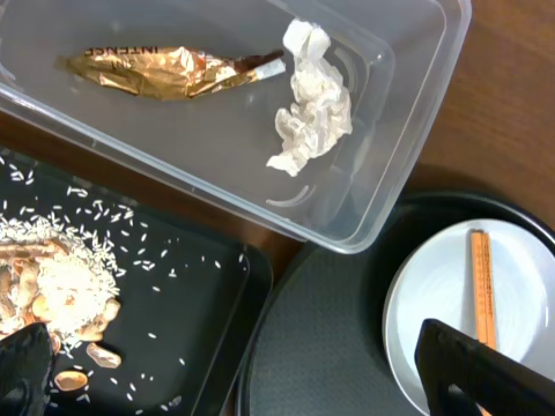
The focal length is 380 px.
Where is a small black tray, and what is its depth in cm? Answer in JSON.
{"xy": [202, 311], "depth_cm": 31.2}
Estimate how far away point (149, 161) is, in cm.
28.2
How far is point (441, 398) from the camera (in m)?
0.085
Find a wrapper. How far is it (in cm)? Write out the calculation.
Position in the image: (158, 73)
Edge pixels: (68, 70), (269, 76)
Apparent size = √((269 - 68)² + (76 - 70)²) = 201 px
Actual size ≈ 15.2 cm
Distance = focal length · actual size / apparent size = 380 · 15.2 / 201 = 28.7 cm
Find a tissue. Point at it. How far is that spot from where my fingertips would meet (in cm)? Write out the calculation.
Where the fingertips would meet: at (234, 341), depth ≈ 9.5 cm
Tissue: at (315, 123), depth ≈ 27.9 cm
Forward = object depth - fingertip depth = 27.9 - 9.5 = 18.4 cm
Right of the fingertips ≈ 5.8 cm
Down from the fingertips ≈ -9.8 cm
Straight-line distance = √(forward² + right² + down²) = √(18.4² + 5.8² + (-9.8)²) = 21.6 cm
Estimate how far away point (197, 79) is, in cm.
28.3
